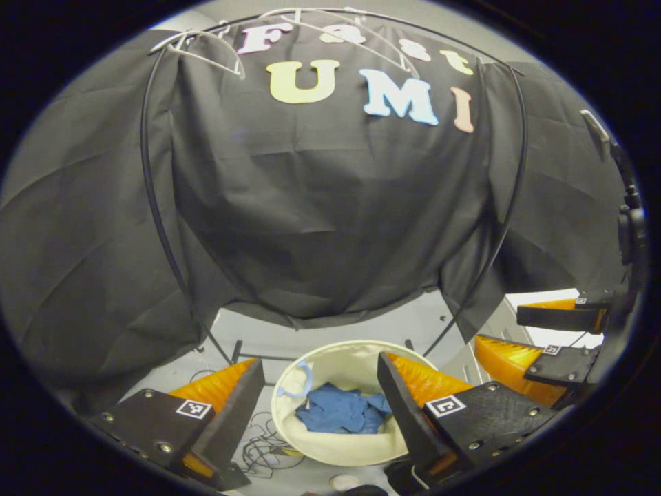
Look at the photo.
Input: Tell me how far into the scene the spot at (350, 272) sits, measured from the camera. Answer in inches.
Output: about 37.6 in
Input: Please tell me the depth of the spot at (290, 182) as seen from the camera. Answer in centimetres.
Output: about 78.3 cm
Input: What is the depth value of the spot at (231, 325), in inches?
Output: about 37.6 in
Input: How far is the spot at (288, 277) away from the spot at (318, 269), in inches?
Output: about 6.0 in
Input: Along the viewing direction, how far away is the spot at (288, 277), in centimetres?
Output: about 98.7 cm
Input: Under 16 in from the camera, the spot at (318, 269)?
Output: no
